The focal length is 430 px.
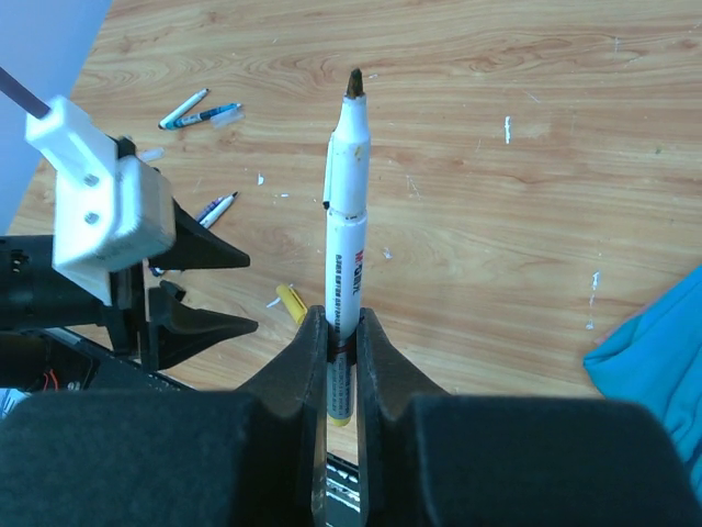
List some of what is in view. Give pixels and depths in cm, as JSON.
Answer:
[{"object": "white dark-tipped pen", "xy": [347, 220], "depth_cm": 10.1}]

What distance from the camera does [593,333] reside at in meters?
0.285

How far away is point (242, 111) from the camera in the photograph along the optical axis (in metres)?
0.508

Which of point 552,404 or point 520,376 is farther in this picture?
point 520,376

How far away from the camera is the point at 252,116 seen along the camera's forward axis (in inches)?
19.56

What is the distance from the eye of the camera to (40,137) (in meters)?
0.176

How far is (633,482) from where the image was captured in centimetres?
3.0

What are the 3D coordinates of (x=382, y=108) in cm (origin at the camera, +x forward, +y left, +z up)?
(41.9, -3.4, 15.0)

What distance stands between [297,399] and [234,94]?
0.522m

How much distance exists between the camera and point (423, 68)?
411mm

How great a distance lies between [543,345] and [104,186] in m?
0.283

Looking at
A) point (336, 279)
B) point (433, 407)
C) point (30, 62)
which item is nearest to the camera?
point (433, 407)

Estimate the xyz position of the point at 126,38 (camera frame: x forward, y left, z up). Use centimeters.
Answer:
(68.6, 36.0, 36.1)

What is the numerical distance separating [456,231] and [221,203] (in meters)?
0.259

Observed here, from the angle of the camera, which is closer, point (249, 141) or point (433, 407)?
point (433, 407)

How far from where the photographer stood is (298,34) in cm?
50.5

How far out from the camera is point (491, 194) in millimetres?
345

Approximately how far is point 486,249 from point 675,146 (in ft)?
0.479
